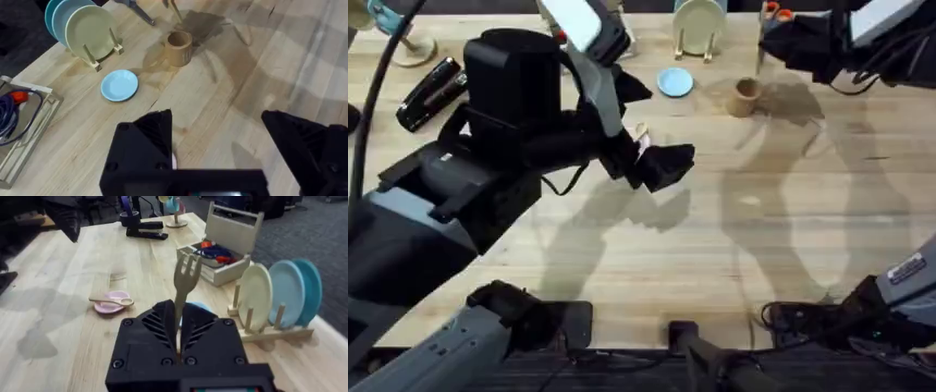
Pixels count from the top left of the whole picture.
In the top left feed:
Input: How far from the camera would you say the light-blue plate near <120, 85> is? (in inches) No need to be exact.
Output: 17
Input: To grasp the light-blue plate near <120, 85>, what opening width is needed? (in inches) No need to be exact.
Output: 3
